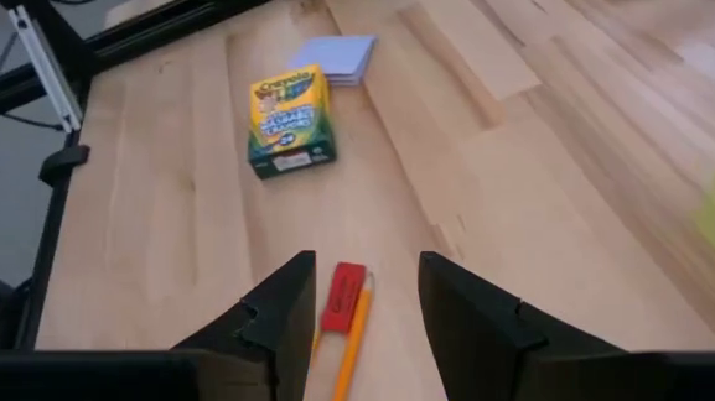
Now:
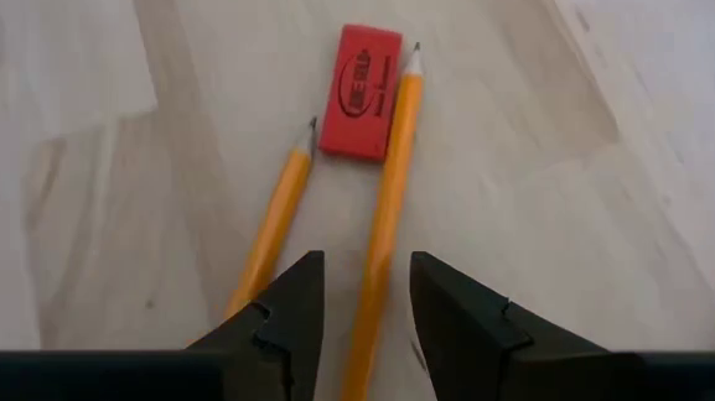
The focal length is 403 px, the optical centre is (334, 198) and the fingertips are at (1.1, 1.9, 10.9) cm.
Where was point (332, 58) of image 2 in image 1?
[330, 282]
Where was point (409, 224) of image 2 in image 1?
[360, 363]
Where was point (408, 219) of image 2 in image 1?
[359, 361]
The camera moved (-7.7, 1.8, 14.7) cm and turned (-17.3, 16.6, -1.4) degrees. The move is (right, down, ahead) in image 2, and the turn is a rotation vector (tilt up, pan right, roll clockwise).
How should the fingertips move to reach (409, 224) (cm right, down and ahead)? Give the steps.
In image 1: (360, 363)
Lens distortion: small
Corrected for the turn = (360, 363) rotated by (17.3, -16.6, 1.4) degrees = (241, 234)
Disparity in x = 241 − 409 = -168 px
Pixels from centre = 241 − 334 = -93 px
Depth = (focal length × move right − pixels from centre × move ahead) ÷ disparity = (403 × (-7.7) − (-93) × 14.7) ÷ (-168) = (-3103.1 − (-1367.1)) ÷ (-168) = -1736 ÷ (-168) = 10.3 cm
Right of the camera = (x − centre x) × depth ÷ focal length = (409 − 334) × 10.3 ÷ 403 = 1.9 cm
Down from the camera = (y − centre y) × depth ÷ focal length = (224 − 198) × 10.3 ÷ 403 = 0.7 cm
Offset = (right, down, depth) − fingertips = (1.9, 0.7, 10.3) − (1.1, 1.9, 10.9) = (0.8, -1.2, -0.6) cm
Would closing now pinch that exact spot? maybe
